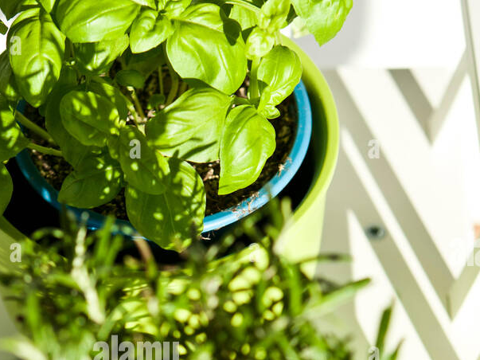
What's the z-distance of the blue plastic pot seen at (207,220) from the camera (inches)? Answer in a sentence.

The image puts the blue plastic pot seen at (207,220) at a depth of 21.9 inches.

